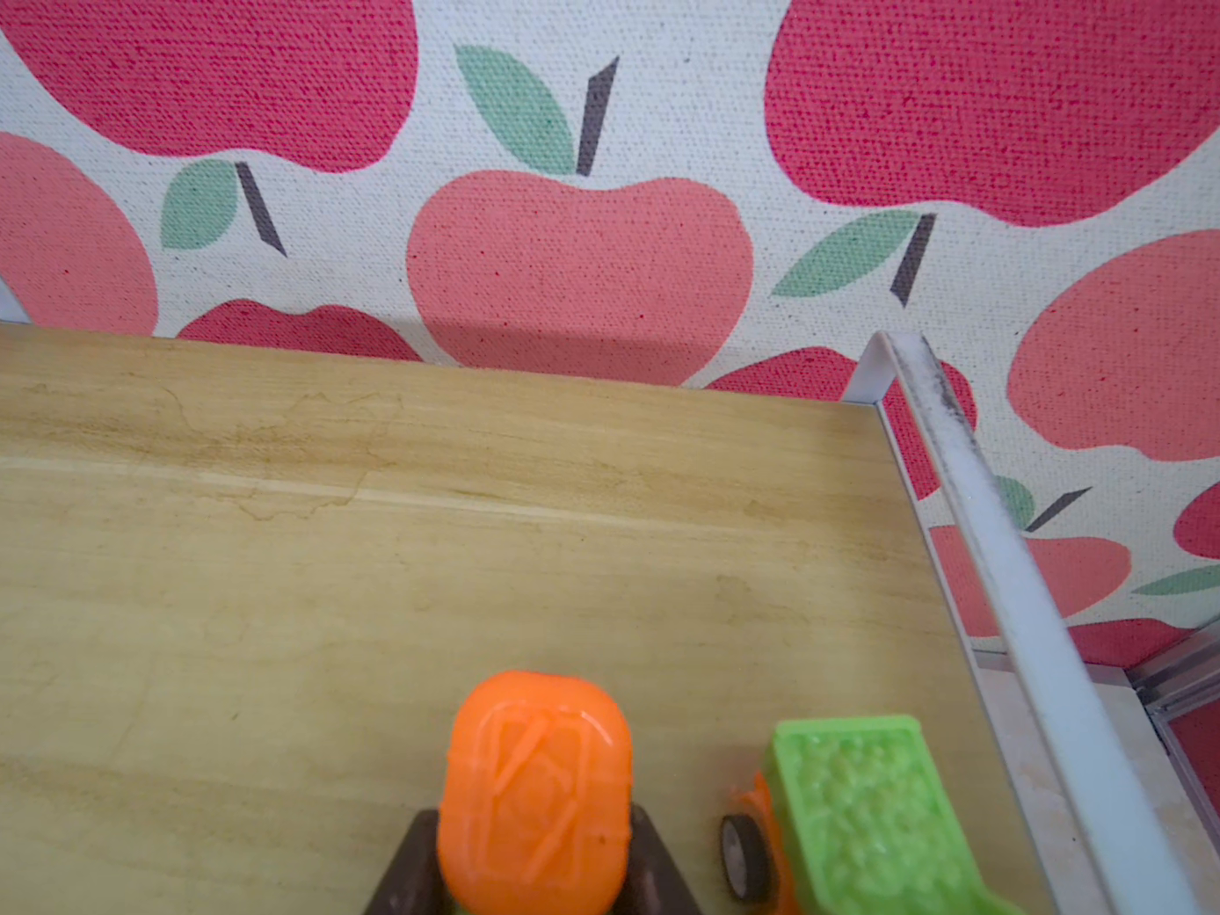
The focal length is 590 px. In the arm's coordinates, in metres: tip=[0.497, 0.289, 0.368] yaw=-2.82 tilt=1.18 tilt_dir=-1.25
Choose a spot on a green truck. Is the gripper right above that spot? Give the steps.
Green truck: at (871, 814)
Spot straight below the gripper: (521, 838)
Gap right in the image ≈ 0.052 m
Gap up in the image ≈ 0.000 m
Image right, in the arm's axes = (cos(yaw), sin(yaw)) = (cos(-2.82), sin(-2.82)) = (-0.949, -0.316)
Image up, in the arm's axes = (-sin(yaw), cos(yaw)) = (0.316, -0.949)
Move = gap right * image right + gap up * image up = 0.052 * (-0.949, -0.316) + 0.000 * (0.316, -0.949) = (-0.049, -0.016) m
New position = tip + move = (0.497, 0.289) + (-0.049, -0.016) = (0.448, 0.273) m
Distance to move = sqrt((-0.049)^2 + (-0.016)^2) = 0.052 m
Lined up (within 0.02 m)? 0.052 >= 0.02, so no
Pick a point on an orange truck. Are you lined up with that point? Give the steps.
Orange truck: at (537, 794)
Spot straight below the gripper: (521, 838)
Gap right in the image ≈ 0.002 m
Gap up in the image ≈ -0.001 m
Image right, in the arm's axes = (cos(yaw), sin(yaw)) = (cos(-2.82), sin(-2.82)) = (-0.949, -0.316)
Image up, in the arm's axes = (-sin(yaw), cos(yaw)) = (0.316, -0.949)
Move = gap right * image right + gap up * image up = 0.002 * (-0.949, -0.316) + (-0.001) * (0.316, -0.949) = (-0.002, 0.000) m
New position = tip + move = (0.497, 0.289) + (-0.002, 0.000) = (0.495, 0.289) m
Distance to move = sqrt((-0.002)^2 + 0.000^2) = 0.002 m
Lined up (within 0.02 m)? 0.002 < 0.02, so yes
